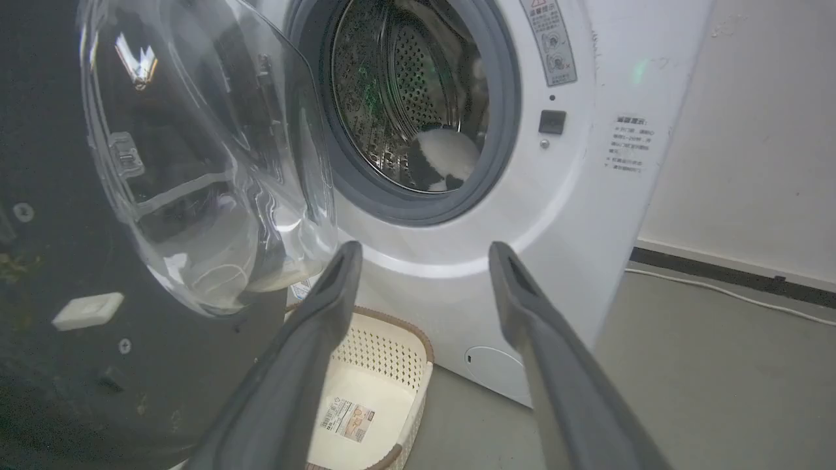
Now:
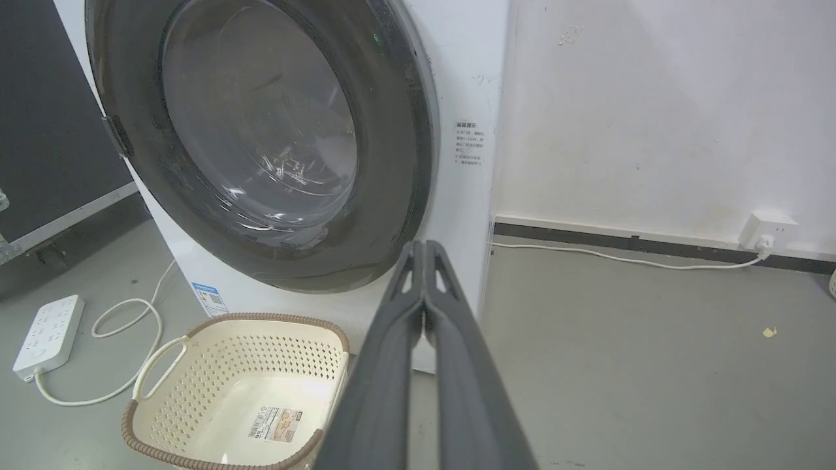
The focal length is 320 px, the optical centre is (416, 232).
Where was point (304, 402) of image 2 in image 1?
[377, 403]
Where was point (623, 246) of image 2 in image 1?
[761, 287]
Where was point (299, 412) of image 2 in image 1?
[371, 412]
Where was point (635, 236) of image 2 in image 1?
[779, 277]
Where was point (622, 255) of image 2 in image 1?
[758, 298]
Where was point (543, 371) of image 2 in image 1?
[649, 424]
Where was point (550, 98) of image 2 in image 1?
[692, 100]
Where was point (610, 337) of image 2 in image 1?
[740, 397]
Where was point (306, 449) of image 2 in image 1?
[383, 463]
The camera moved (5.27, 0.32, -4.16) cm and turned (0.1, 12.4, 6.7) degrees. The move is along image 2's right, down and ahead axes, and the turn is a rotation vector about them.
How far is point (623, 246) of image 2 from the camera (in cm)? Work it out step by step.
Same point in image 1: (761, 287)
Lens distortion: too large to triangulate
Depth ~ 89.5 cm
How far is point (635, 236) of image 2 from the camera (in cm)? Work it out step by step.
Same point in image 1: (779, 277)
Lens distortion: too large to triangulate
Depth ~ 86.6 cm
